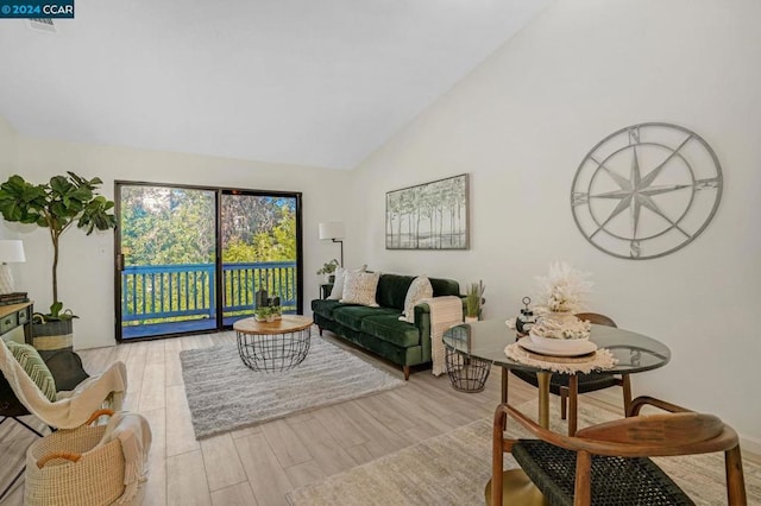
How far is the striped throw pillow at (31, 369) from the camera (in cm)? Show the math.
Edge pixels: (9, 340), (56, 400)
Real span: about 41.4 cm
Span in pixels = sqrt((56 - 9)^2 + (400 - 340)^2) = 76 px
Focal length: about 370 px
Depth = focal length * real span / span in pixels = 370 * 41.4 / 76 = 201.6 cm
